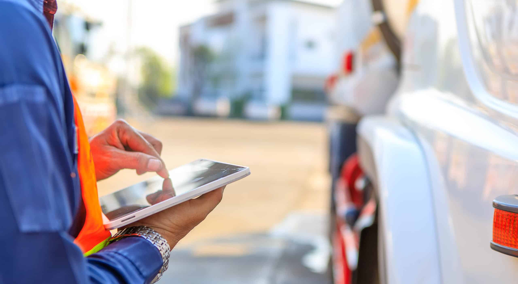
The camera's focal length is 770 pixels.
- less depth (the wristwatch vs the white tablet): wristwatch
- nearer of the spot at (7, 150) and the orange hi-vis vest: spot at (7, 150)
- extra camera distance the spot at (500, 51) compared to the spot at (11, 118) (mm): 366
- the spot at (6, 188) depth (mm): 765
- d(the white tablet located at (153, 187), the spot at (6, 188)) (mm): 345
